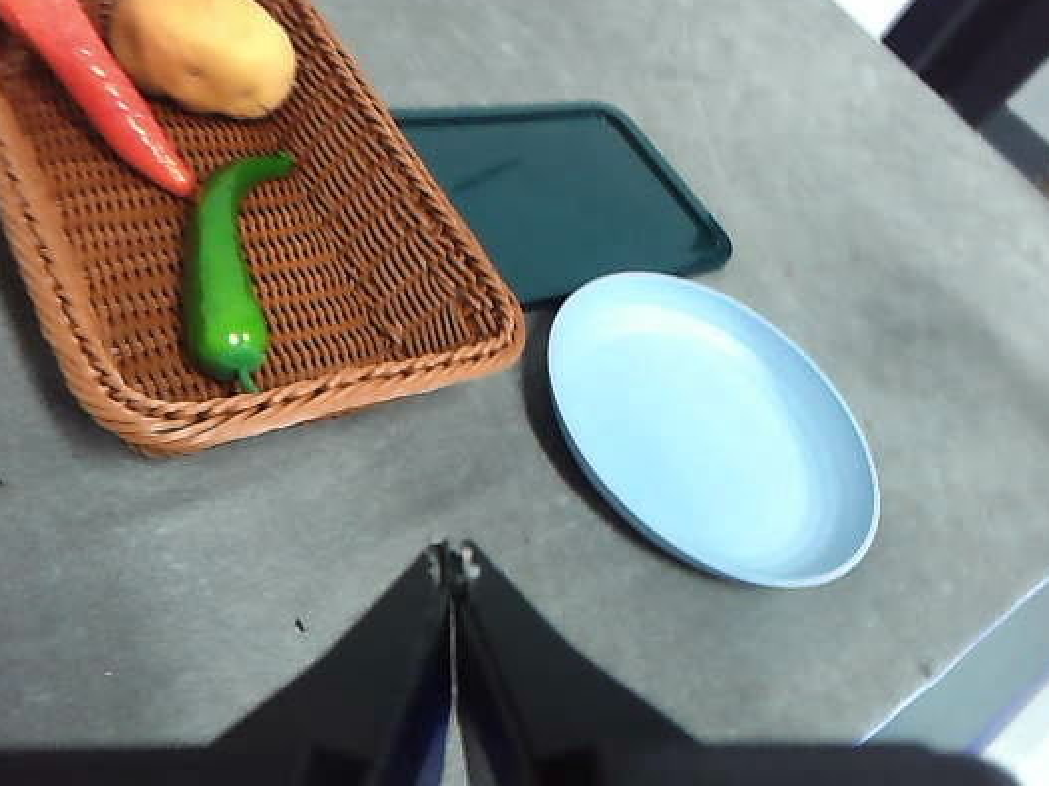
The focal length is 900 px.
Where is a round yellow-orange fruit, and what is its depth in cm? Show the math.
Pixel: (192, 38)
Endpoints: (109, 31), (294, 58)
Apparent size = √((294 − 109)² + (58 − 31)²) = 187 px
Physical size ≈ 8.9 cm
Depth = focal length × physical size / apparent size = 900 × 8.9 / 187 = 42.8 cm
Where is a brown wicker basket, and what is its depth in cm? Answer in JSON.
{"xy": [387, 303], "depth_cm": 44.1}
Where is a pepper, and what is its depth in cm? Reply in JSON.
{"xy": [227, 337], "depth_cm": 36.2}
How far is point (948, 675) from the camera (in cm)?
46.5
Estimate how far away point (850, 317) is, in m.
0.64
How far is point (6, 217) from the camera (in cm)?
33.1
